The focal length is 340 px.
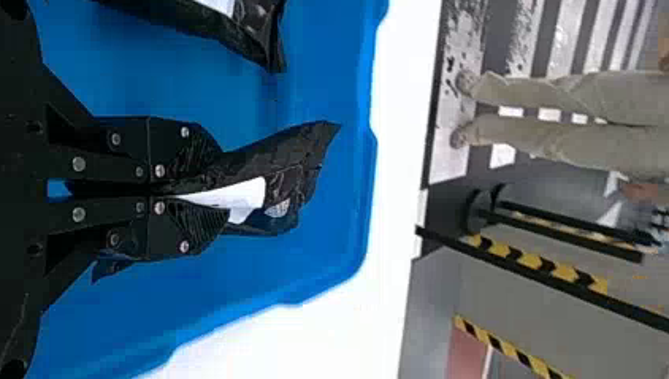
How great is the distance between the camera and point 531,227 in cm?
202.8

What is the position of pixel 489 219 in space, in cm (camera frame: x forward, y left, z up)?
(226.0, -102.2, -19.9)

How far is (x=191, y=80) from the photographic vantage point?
240mm

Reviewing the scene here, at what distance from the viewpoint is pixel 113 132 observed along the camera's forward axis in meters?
0.14

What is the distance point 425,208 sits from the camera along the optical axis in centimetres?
191.9

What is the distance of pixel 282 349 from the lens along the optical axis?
356mm

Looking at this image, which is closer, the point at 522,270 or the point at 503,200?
the point at 522,270

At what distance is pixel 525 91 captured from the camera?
5.354ft

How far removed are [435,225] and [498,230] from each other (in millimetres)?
703

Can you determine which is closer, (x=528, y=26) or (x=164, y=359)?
(x=164, y=359)

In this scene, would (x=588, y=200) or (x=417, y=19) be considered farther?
(x=588, y=200)

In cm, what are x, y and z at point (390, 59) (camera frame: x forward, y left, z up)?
(35.9, -5.9, 13.7)

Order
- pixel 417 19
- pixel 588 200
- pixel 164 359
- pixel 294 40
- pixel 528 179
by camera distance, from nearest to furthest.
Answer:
pixel 164 359, pixel 294 40, pixel 417 19, pixel 528 179, pixel 588 200

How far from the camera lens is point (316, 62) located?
10.63 inches

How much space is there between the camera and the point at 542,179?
3.17 meters

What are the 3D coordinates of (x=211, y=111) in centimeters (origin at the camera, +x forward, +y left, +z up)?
(25.6, 9.2, 5.8)

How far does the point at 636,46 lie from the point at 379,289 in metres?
5.78

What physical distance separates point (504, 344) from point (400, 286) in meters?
2.25

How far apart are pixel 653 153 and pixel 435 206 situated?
0.97 metres

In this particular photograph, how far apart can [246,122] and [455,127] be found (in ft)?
6.04

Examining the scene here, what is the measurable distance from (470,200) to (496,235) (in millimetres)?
361

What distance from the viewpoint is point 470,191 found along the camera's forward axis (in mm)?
2226

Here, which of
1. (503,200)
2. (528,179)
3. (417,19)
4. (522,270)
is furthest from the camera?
(528,179)
